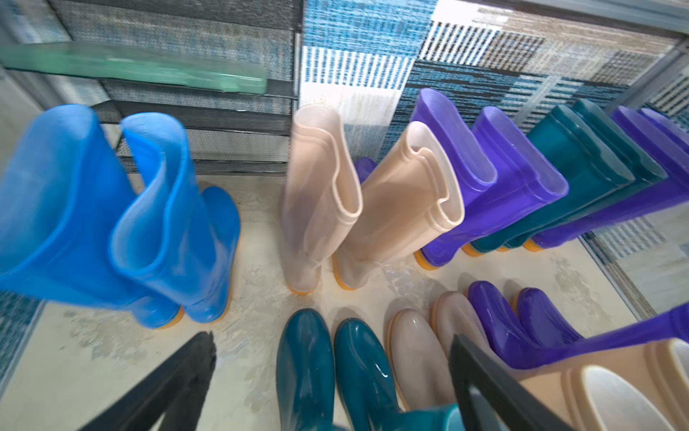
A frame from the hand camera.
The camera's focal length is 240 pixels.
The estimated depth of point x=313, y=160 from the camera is 293 mm.
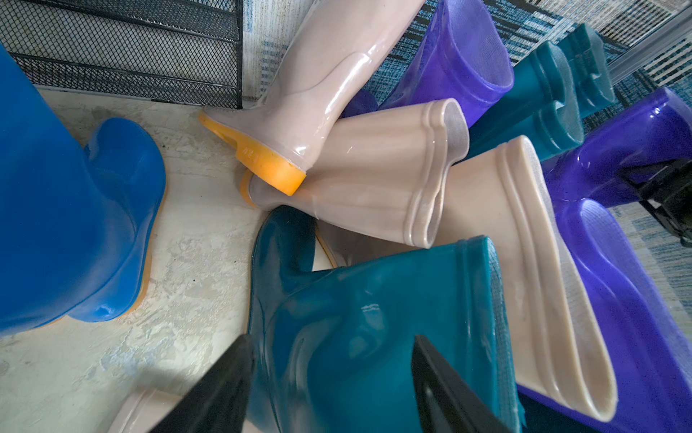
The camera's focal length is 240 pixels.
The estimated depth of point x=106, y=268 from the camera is 203 mm.
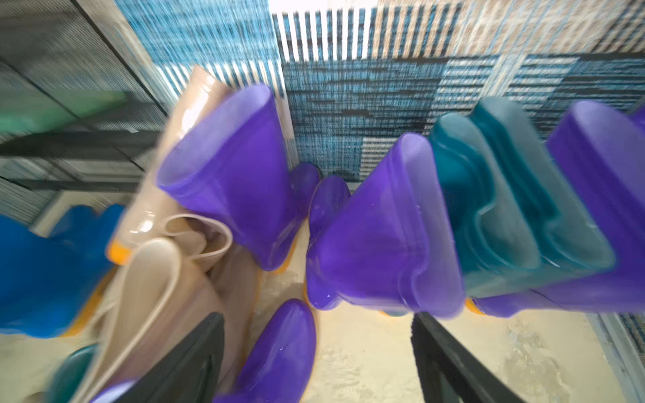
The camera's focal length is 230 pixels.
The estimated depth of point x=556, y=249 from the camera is 153 mm.
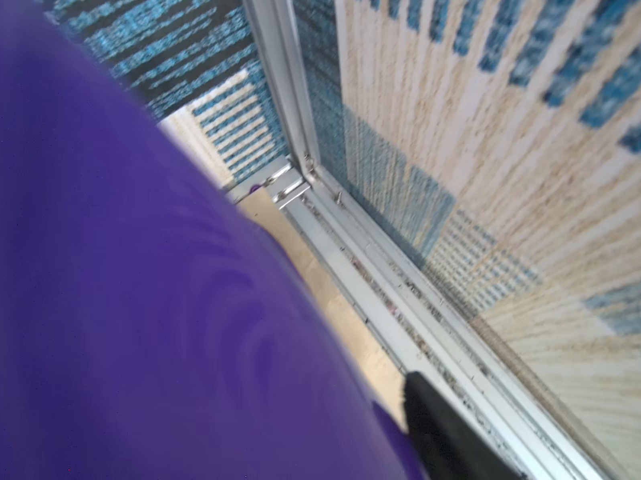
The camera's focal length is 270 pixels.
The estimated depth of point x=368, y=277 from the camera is 299 mm.
